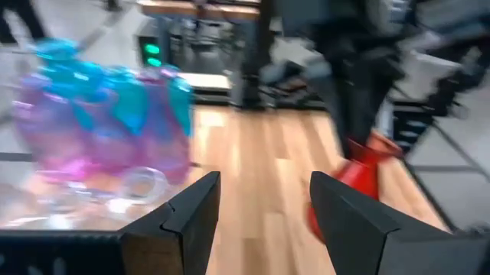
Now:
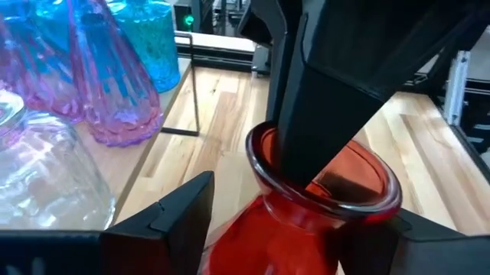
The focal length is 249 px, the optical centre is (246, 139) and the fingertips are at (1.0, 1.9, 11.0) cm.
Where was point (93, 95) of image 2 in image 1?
[153, 152]
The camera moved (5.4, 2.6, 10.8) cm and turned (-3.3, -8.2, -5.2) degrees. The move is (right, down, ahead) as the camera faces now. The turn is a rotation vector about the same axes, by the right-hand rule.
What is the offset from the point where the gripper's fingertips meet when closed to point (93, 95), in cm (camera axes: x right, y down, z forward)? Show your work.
Match in image 1: (153, 152)
Lens distortion: small
With the camera's turn undone = (153, 152) rotated by (3.3, 8.2, 5.2) degrees = (192, 131)
Disparity in x = 192 - 93 = 99 px
Pixels from centre = 192 - 246 = -54 px
Depth = (focal length * move right - pixels from centre * move ahead) / disparity = (249 * 5.4 - (-54) * 10.8) / 99 = (1344.6 - (-583.2)) / 99 = 1927.8 / 99 = 19.5 cm
Right of the camera = (x - centre x) * depth / focal length = (93 - 246) * 19.5 / 249 = -12.0 cm
Down from the camera = (y - centre y) * depth / focal length = (95 - 139) * 19.5 / 249 = -3.4 cm
Offset = (right, down, depth) - fingertips = (-12.0, -3.4, 19.5) - (1.0, 1.9, 11.0) = (-13.0, -5.3, 8.5) cm
If I closed now, would that point be between the fingertips? no
